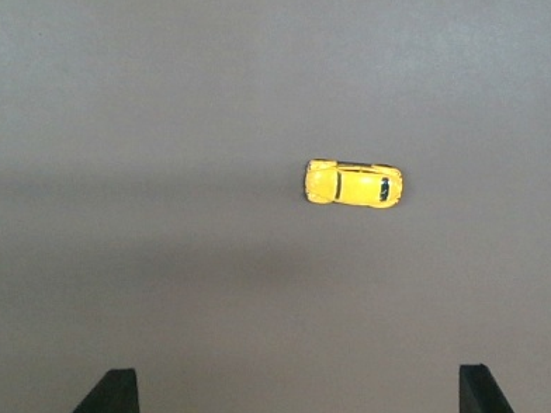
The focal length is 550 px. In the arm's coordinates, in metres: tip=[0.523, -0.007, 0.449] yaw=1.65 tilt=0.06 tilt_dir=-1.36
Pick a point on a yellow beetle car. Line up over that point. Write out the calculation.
Yellow beetle car: pixel (359, 184)
Going straight down, the gripper lands at: (346, 184)
Error right in the image ≈ 0.013 m
Error up in the image ≈ 0.000 m
Image right, in the arm's axes = (cos(yaw), sin(yaw)) = (cos(1.65), sin(1.65)) = (-0.079, 0.997)
Image up, in the arm's axes = (-sin(yaw), cos(yaw)) = (-0.997, -0.079)
Move = error right * image right + error up * image up = 0.013 * (-0.079, 0.997) + 0.000 * (-0.997, -0.079) = (-0.001, 0.013) m
New position = tip + move = (0.523, -0.007) + (-0.001, 0.013) = (0.522, 0.006) m
Length of the move = sqrt((-0.001)^2 + 0.013^2) = 0.013 m
Lined up before the move (within 0.02 m)? 0.013 < 0.02, so yes
